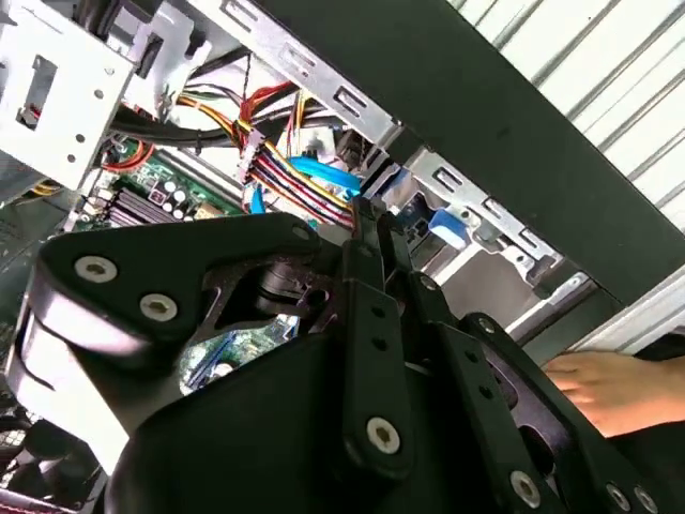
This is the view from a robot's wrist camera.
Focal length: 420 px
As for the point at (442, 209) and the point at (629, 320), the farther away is the point at (629, 320).
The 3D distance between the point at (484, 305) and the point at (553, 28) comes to 19 centimetres.
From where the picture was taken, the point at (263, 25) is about 13 centimetres away.
